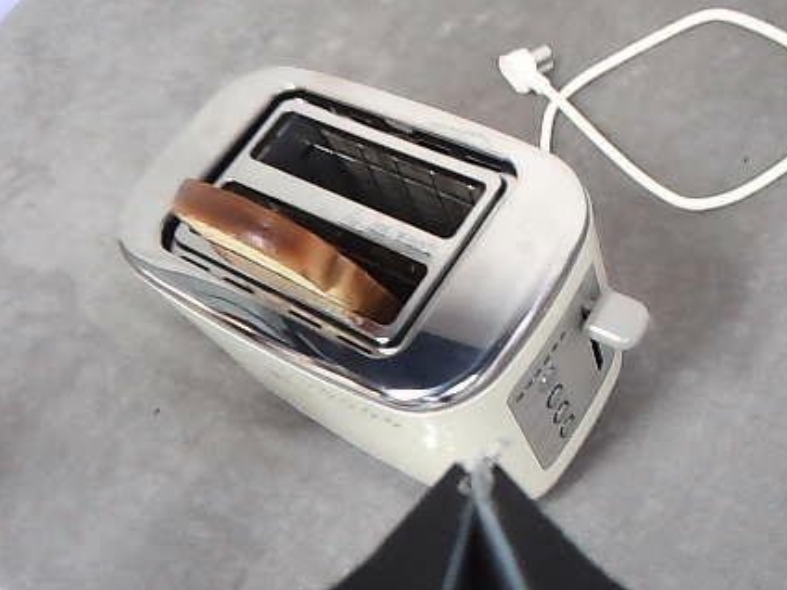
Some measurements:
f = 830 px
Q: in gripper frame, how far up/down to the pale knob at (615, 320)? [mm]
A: 75mm down
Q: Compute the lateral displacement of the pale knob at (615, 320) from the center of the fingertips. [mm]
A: 64mm right
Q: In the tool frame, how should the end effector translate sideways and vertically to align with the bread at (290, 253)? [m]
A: 0.082m left, then 0.029m down
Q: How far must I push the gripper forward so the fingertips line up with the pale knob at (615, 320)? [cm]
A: 26.4cm
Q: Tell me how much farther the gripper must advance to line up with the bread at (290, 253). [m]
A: 0.225m
